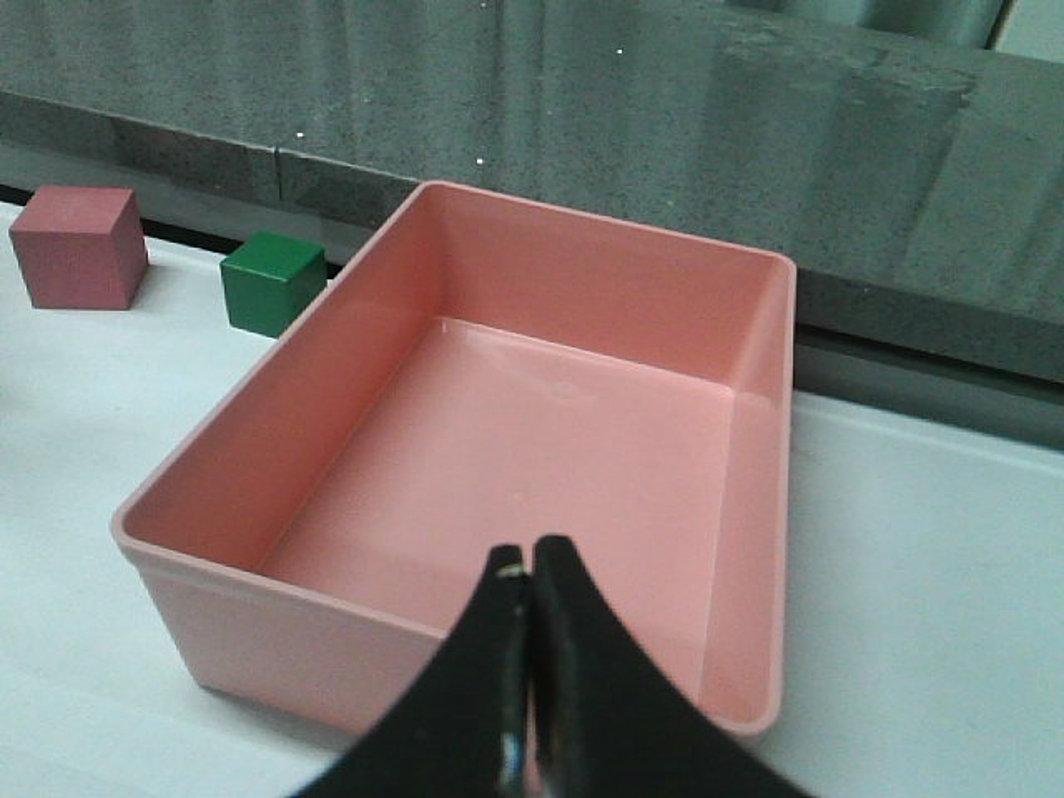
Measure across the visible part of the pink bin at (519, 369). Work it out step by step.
Physical size ≈ 25.4 cm
Opposite edges: (177, 449), (786, 470)
Size in the image = sqrt((786 - 177)^2 + (470 - 449)^2) = 609 px
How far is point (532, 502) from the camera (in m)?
0.454
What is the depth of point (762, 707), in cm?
27.0
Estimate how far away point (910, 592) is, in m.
0.439
